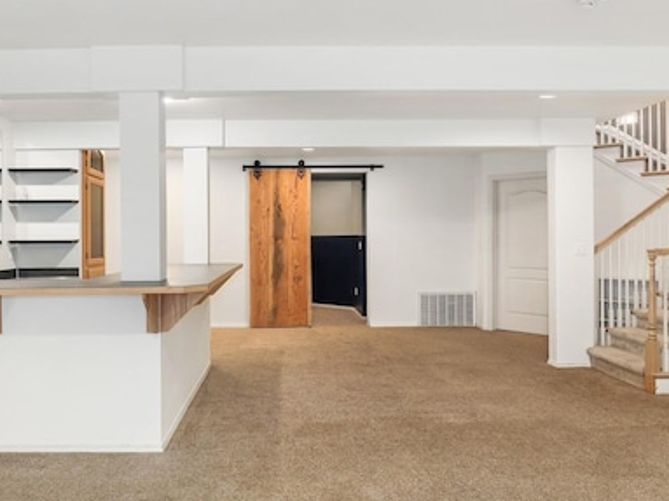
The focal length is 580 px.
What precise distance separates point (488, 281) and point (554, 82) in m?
4.44

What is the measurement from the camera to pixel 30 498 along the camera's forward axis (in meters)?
2.74

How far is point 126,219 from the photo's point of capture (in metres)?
3.36

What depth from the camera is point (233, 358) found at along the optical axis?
5.85 metres

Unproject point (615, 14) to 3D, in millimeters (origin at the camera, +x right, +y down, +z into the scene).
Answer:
(1411, -1198, 3038)

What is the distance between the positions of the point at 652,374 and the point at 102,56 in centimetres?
471

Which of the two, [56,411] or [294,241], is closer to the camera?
[56,411]

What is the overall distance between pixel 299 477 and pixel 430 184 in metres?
5.48

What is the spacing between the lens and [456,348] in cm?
654

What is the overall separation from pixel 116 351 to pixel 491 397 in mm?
2856

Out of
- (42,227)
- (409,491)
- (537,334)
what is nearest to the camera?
(409,491)

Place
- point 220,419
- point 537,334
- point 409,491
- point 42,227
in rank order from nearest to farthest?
point 409,491 → point 220,419 → point 42,227 → point 537,334

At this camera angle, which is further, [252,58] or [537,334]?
[537,334]

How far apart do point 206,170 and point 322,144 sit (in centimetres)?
119

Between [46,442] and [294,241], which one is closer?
[46,442]

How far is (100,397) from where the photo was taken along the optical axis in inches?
133

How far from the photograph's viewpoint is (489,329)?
7.72 m

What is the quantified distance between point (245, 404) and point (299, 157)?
4.05 m

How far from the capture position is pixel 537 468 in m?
3.27

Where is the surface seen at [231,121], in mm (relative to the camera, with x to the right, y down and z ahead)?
(-1035, -1288, 5650)

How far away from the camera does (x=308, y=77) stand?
136 inches

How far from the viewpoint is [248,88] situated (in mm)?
3451

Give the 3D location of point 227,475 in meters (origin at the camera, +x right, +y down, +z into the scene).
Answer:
(-0.57, 1.19, 3.07)
